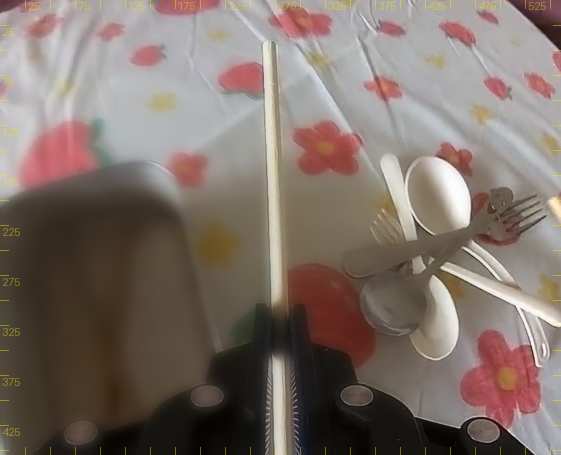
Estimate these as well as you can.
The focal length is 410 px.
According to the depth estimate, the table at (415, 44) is 15.7 inches from the camera.
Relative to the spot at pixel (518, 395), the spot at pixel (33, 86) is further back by 4.1 inches.
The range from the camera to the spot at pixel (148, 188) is 9.5 inches.
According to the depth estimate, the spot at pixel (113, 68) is 13.5 inches from the camera.
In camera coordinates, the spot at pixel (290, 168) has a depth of 11.8 inches.
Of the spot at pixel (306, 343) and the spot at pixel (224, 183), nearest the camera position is the spot at pixel (306, 343).
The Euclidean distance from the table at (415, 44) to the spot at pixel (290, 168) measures 9.2 inches.
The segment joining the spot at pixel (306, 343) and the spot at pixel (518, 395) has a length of 8.4 inches.
